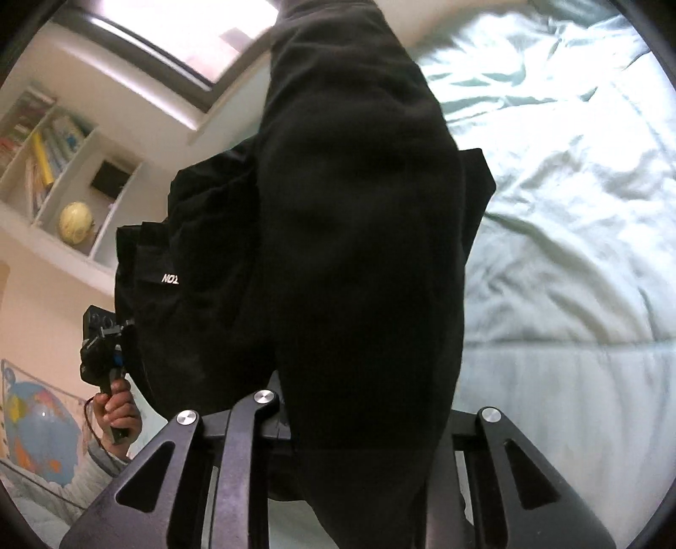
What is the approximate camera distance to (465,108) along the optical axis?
0.30 meters

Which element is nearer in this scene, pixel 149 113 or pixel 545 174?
pixel 545 174

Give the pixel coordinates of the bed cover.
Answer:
(571, 211)

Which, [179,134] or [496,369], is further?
[179,134]

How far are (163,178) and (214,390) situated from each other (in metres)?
1.33

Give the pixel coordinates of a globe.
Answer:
(38,422)

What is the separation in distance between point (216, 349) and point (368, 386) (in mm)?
126

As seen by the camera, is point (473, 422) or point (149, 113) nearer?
point (473, 422)

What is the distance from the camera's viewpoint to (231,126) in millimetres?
753

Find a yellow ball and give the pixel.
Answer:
(76, 222)

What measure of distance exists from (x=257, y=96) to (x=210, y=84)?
1.077 feet

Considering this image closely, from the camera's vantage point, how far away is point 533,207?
0.669 ft

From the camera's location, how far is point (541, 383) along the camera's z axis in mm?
153

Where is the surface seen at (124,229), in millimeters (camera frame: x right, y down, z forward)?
(-319, -75, 288)

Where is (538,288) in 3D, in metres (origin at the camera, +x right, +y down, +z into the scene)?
(0.187, 0.008, 0.185)

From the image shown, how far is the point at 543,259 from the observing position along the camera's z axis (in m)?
0.19

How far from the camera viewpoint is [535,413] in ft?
0.47

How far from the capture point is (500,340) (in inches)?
7.77

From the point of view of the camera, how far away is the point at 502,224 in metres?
0.23

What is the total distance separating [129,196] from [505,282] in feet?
4.56
